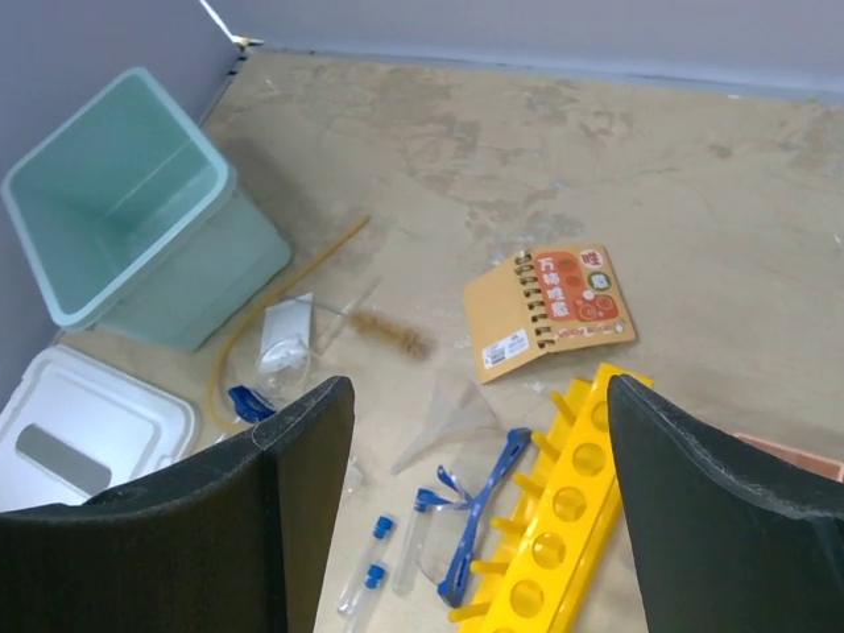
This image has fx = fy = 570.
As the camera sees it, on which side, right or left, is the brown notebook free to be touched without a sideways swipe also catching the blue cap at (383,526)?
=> right
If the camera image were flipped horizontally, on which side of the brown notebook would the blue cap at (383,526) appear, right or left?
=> right
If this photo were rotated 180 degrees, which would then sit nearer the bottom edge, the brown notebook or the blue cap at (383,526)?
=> the brown notebook
